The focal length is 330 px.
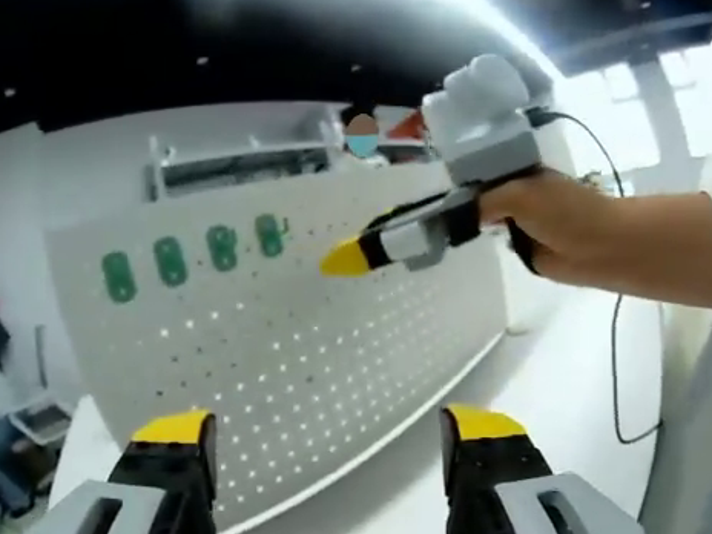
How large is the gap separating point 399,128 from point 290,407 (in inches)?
172.55

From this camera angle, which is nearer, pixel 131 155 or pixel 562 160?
pixel 131 155

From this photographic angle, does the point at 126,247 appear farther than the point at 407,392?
No

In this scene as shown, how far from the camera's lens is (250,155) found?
2346mm

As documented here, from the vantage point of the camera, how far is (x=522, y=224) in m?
0.180

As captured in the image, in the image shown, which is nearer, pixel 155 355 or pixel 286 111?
pixel 155 355

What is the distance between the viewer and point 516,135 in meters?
0.168

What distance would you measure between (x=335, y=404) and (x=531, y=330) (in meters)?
0.485

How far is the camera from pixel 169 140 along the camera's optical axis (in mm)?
2373

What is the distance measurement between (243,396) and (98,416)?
69.1cm

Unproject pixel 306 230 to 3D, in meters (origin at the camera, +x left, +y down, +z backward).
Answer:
(0.054, -0.039, -0.353)

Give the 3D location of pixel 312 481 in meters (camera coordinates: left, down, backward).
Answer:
(0.047, 0.265, -0.339)

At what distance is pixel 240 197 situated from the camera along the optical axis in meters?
0.304

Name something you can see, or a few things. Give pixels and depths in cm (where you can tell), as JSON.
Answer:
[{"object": "white perforated mounting plate", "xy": [289, 346], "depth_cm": 33.2}, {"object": "black cable", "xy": [614, 346]}]

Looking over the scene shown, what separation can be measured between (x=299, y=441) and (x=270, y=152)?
2501 mm

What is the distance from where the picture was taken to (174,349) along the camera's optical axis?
255 millimetres

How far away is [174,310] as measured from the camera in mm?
257

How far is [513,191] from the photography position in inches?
6.99
